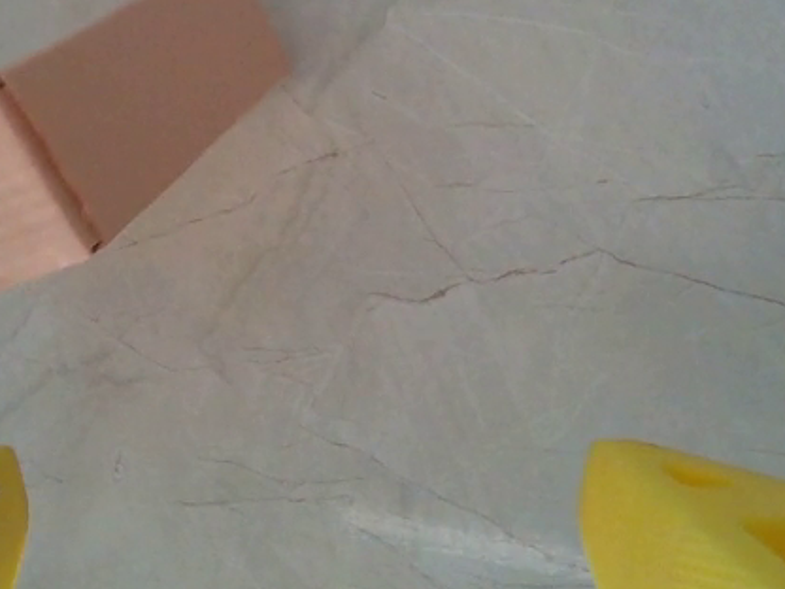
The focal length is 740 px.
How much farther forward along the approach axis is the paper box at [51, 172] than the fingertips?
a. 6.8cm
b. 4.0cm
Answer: a.
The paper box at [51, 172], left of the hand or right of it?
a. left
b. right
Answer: a.
